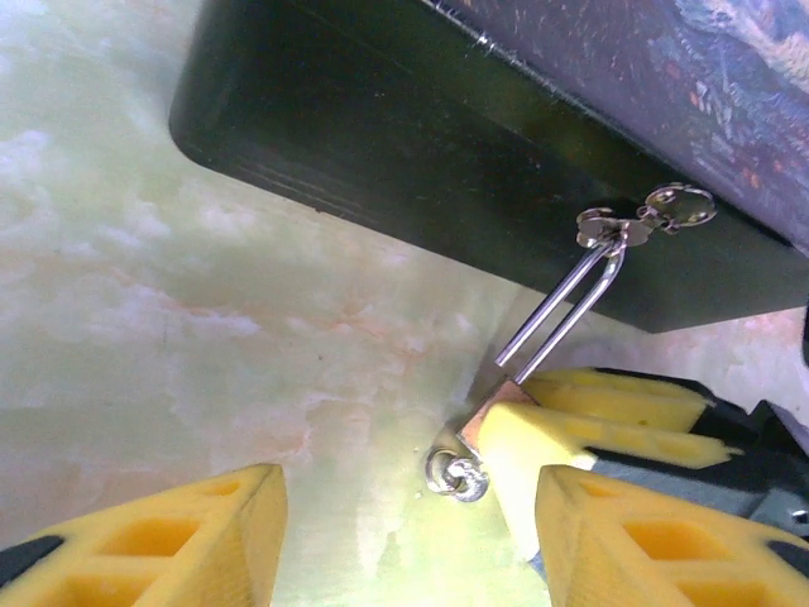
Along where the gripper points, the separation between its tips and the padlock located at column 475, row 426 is 5.6 cm.
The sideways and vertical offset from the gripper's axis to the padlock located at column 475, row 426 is 2.2 cm to the right and 4.4 cm down.
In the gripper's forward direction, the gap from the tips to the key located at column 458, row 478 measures 4.8 cm.
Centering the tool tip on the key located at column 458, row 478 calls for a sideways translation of 1.6 cm to the right.
